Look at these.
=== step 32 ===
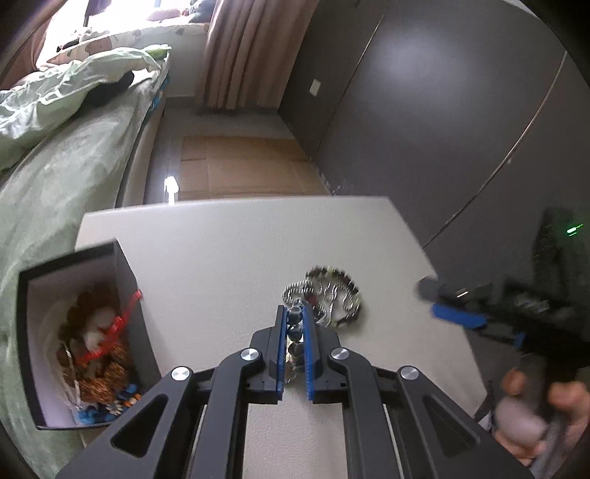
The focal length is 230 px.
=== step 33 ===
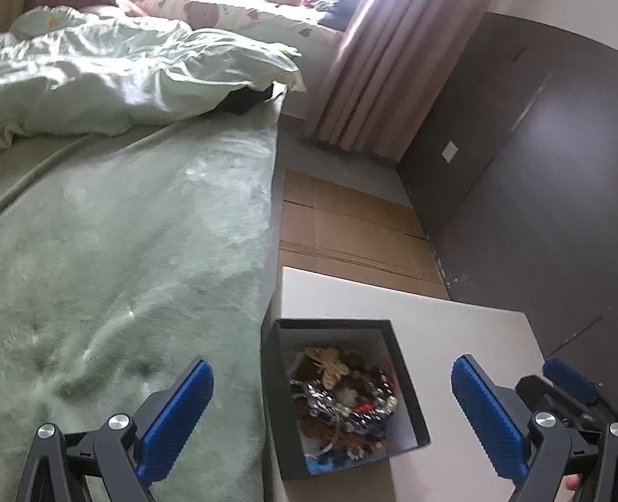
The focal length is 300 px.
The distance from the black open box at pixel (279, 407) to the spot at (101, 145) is 0.47 m.
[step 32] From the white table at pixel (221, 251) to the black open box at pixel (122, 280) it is 0.11 m.
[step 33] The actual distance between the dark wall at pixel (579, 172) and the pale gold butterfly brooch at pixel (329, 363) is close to 0.94 m.
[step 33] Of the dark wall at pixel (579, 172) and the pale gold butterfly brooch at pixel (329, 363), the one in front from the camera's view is the pale gold butterfly brooch.
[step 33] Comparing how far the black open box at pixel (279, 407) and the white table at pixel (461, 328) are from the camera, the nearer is the black open box.
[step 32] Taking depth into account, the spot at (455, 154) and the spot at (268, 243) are 0.62 m apart.
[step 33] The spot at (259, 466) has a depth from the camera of 0.19 m.
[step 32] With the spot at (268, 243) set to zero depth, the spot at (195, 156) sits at 0.72 m.
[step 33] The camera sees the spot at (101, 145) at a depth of 0.38 m.
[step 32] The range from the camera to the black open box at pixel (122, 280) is 0.11 m.
